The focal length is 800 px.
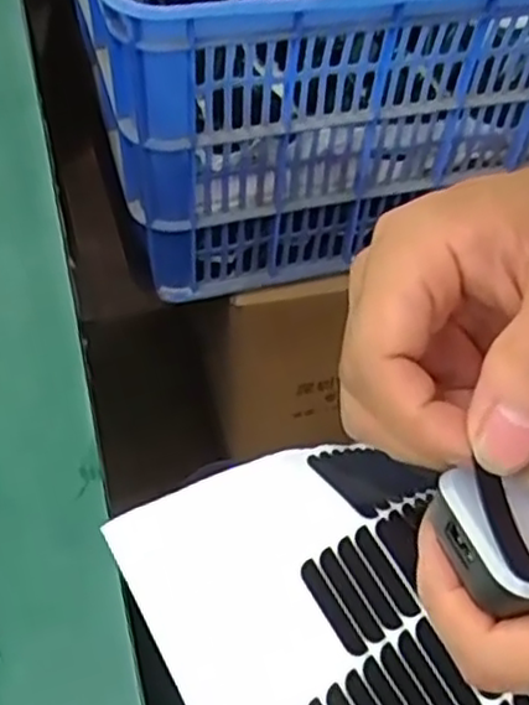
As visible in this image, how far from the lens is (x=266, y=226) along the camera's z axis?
2.429 feet

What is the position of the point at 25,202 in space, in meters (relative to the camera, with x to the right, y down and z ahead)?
(-0.117, -0.073, 0.403)

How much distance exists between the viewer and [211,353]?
3.302 ft

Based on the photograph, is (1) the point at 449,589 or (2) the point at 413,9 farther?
(2) the point at 413,9

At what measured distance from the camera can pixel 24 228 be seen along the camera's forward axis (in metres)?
0.391

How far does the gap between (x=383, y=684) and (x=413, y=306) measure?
14.5 centimetres

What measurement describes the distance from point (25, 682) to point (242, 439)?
770mm

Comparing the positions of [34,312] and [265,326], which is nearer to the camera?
[34,312]

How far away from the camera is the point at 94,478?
30.6cm

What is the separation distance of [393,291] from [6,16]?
366mm

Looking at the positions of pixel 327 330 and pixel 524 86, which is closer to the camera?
pixel 524 86

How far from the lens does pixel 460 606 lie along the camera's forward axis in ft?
0.678

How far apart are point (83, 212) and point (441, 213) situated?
1038mm

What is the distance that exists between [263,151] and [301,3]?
13.9 centimetres

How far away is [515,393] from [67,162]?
106.8cm

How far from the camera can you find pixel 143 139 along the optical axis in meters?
0.633

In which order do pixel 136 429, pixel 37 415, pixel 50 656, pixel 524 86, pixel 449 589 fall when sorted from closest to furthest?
pixel 449 589 < pixel 50 656 < pixel 37 415 < pixel 524 86 < pixel 136 429

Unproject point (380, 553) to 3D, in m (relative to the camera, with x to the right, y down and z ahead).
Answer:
(0.045, 0.077, 0.301)

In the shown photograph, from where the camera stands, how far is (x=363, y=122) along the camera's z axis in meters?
0.677

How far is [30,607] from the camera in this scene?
0.272m

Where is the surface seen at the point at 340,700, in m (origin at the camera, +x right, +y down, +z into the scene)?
(0.026, 0.118, 0.267)

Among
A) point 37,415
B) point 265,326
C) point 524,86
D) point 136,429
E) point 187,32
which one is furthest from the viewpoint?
point 136,429

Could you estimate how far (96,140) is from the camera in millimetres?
1173
